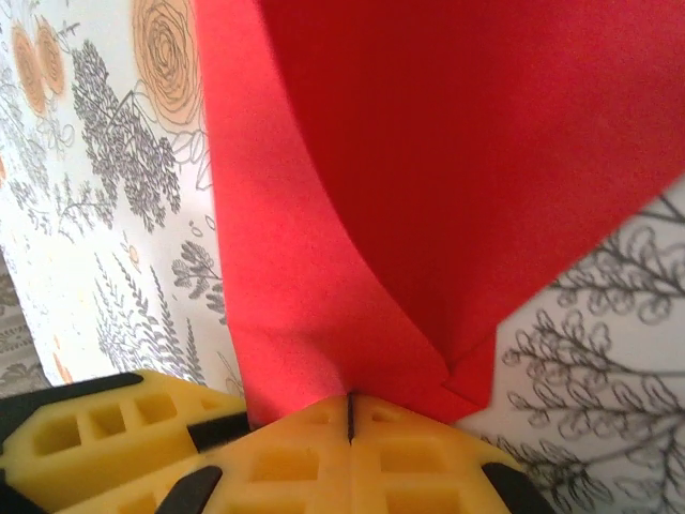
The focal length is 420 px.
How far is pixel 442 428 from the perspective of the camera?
0.240 feet

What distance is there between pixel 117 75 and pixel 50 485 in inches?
4.71

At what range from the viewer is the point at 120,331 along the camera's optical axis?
8.63 inches

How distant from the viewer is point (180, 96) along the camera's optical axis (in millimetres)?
111

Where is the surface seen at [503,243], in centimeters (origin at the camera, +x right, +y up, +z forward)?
(2.2, 0.2, 5.7)

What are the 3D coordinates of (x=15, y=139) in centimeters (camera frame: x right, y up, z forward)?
(-21.2, 7.5, 26.6)

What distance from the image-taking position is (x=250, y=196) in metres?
0.086

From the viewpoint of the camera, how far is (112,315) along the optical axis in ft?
0.723

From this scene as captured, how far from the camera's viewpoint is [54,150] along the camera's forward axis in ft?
0.690

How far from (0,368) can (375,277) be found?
726mm

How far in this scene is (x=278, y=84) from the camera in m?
0.071

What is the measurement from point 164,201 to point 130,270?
0.199ft

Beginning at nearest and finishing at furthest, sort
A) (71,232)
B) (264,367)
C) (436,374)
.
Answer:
1. (436,374)
2. (264,367)
3. (71,232)

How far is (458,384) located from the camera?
0.071 m

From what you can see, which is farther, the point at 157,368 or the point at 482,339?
the point at 157,368

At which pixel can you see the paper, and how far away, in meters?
(450, 161), 0.058 meters

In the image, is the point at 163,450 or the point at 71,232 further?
the point at 71,232

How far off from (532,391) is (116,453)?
10.4cm
